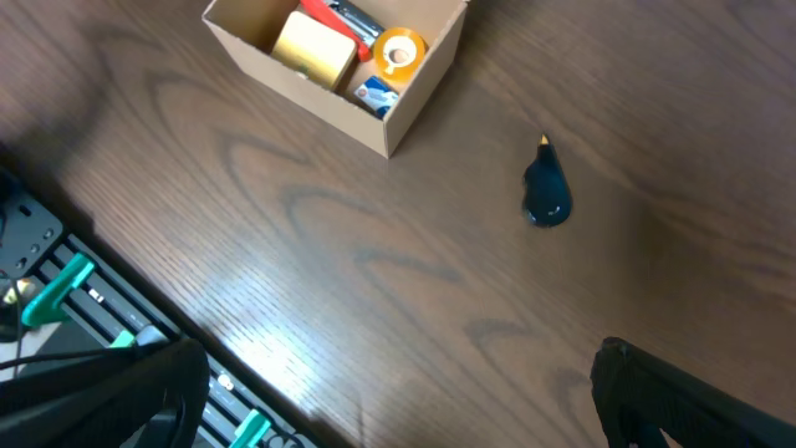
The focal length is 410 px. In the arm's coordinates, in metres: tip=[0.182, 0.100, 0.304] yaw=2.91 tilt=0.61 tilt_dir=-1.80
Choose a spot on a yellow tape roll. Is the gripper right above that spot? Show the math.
Yellow tape roll: pixel (399, 47)
Going straight down, the gripper lands at: (396, 312)
Gap right in the image: about 0.002 m
Gap up in the image: about 0.279 m
Image right, in the arm's axes = (cos(yaw), sin(yaw)) = (cos(2.91), sin(2.91)) = (-0.973, 0.230)
Image up, in the arm's axes = (-sin(yaw), cos(yaw)) = (-0.230, -0.973)
Move = gap right * image right + gap up * image up = 0.002 * (-0.973, 0.230) + 0.279 * (-0.230, -0.973) = (-0.066, -0.271) m
New position = tip + move = (0.182, 0.100) + (-0.066, -0.271) = (0.116, -0.171) m
Distance to move = sqrt((-0.066)^2 + (-0.271)^2) = 0.279 m
Lined up (within 0.02 m)? 0.279 >= 0.02, so no
